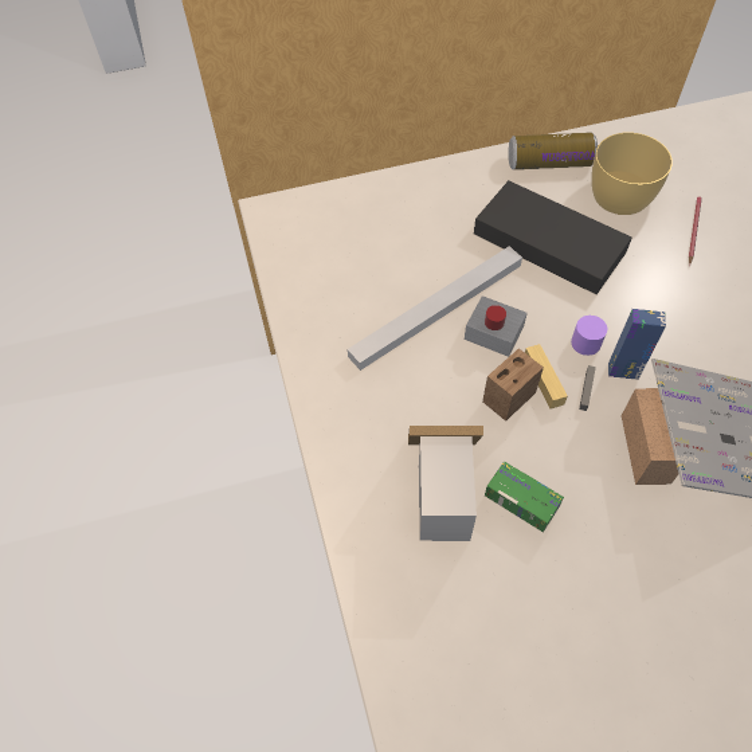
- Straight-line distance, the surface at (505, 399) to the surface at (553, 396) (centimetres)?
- 7 cm.
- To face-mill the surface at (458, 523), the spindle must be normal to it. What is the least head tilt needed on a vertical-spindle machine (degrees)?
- 90°.
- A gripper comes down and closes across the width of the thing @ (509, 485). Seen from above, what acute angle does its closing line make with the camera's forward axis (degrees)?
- 36°.
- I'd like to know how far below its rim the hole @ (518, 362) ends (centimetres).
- 1 cm.
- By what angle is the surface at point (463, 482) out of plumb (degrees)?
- 90°.
